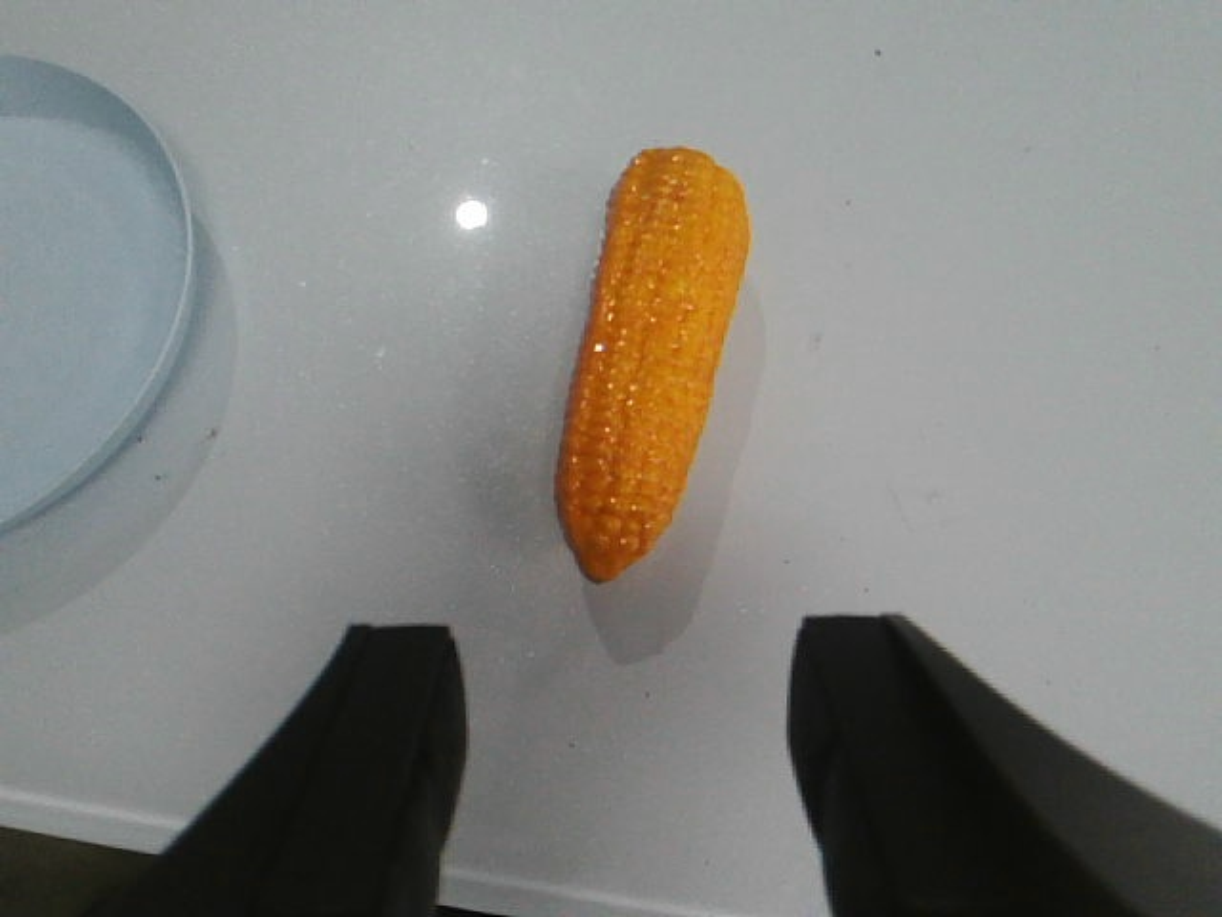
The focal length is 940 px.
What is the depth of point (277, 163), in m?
0.340
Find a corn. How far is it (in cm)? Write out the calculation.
Pixel: (676, 239)
Opposite edges: (605, 579), (694, 149)
Apparent size = sqrt((694 - 605)^2 + (579 - 149)^2) = 439 px
Real size: about 13.3 cm
Distance from the camera = focal length * real size / apparent size = 940 * 13.3 / 439 = 28.5 cm
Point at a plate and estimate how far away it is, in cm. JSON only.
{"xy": [96, 211], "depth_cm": 33.5}
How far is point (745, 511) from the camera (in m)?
0.296
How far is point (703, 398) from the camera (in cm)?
27.4
